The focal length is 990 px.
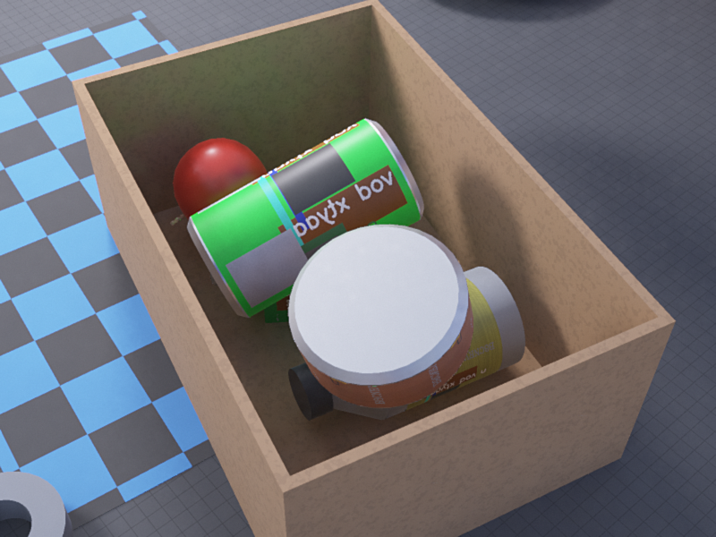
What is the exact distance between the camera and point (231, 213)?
21.16 inches

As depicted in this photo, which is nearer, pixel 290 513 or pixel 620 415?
pixel 290 513

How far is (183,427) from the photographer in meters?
0.558

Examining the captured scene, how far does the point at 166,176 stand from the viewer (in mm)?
651

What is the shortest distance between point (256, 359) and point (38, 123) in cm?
28.2

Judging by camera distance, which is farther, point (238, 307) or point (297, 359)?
point (297, 359)

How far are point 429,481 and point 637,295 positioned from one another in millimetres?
133

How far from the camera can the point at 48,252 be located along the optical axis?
64.6 cm

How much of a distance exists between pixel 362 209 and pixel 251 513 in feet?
0.557

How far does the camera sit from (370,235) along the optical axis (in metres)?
0.475

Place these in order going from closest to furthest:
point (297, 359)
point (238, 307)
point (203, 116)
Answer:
point (238, 307) < point (297, 359) < point (203, 116)

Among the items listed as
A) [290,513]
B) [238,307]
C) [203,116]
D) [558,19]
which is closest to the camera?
[290,513]

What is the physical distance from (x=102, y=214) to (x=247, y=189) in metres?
0.166

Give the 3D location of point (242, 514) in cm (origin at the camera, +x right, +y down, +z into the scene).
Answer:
(-6.1, 13.0, 52.3)

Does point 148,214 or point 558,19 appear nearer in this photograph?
point 148,214

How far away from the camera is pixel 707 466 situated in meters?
0.547

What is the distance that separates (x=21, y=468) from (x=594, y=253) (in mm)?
326

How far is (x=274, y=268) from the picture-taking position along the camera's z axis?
0.536 m

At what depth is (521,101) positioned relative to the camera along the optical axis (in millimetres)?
762

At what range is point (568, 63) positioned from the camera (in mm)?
796

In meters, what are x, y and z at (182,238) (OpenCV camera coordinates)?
(-0.116, -0.020, 0.653)

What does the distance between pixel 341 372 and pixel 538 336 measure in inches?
6.95

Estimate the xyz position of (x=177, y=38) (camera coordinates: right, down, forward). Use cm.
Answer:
(-14.8, -18.8, 81.0)
